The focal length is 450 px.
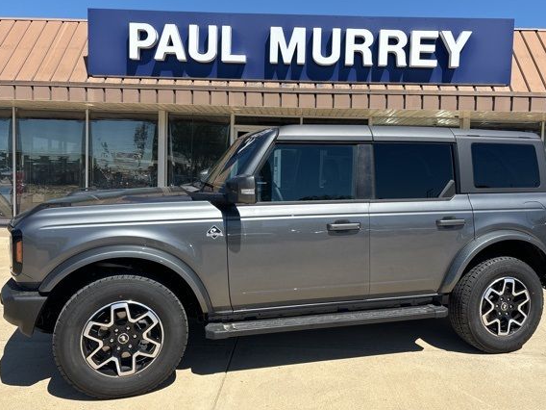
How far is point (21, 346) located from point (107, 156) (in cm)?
606

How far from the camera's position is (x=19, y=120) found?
9496 mm

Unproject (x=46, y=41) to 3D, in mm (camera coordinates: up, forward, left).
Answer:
(3197, 8868, 4434)

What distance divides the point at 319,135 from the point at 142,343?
82.0 inches

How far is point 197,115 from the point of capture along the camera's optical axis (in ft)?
30.9

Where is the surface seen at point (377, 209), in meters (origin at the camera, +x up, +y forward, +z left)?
(-0.03, 3.65, -0.85)

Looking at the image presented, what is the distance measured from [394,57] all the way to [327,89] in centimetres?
151

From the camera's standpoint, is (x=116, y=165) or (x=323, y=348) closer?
(x=323, y=348)

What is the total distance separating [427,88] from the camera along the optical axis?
8.05m

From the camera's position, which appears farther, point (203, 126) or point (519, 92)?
point (203, 126)

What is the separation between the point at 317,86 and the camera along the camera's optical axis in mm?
7982

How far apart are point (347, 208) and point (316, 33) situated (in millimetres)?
5421

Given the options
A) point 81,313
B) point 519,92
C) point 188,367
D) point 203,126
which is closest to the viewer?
point 81,313

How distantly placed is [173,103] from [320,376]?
5.62 metres

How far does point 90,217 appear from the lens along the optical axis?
322 cm

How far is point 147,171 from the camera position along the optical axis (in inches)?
377

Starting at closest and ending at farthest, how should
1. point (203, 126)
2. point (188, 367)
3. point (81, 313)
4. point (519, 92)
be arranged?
point (81, 313)
point (188, 367)
point (519, 92)
point (203, 126)

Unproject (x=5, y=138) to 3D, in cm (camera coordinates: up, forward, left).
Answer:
(141, 956, 561)

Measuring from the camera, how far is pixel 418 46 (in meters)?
7.98

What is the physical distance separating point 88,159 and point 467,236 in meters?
8.07

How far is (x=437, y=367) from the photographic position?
3.68 metres

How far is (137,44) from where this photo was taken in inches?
316

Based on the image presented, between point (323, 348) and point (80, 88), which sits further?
point (80, 88)
